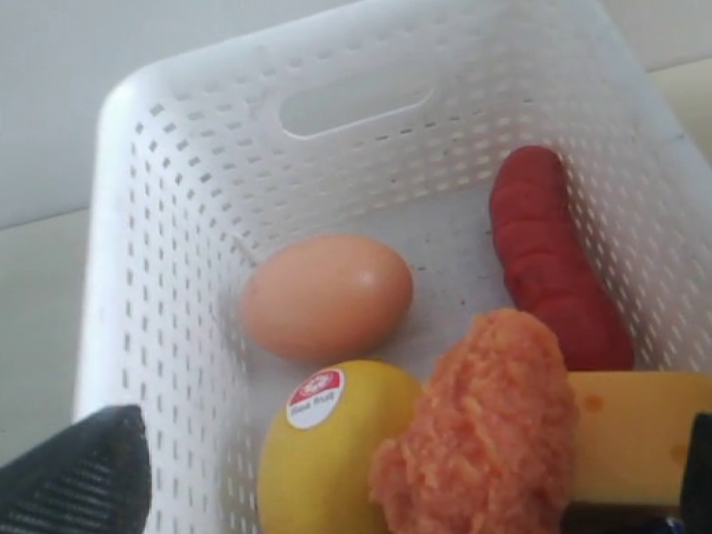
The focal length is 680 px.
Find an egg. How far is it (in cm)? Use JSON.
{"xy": [327, 294], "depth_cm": 21.6}
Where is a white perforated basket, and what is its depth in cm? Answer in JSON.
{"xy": [174, 254], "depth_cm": 21.0}
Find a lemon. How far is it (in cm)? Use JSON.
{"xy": [327, 487], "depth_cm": 16.0}
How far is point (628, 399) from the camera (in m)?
0.164
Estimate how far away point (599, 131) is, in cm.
19.9
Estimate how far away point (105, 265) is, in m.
0.169
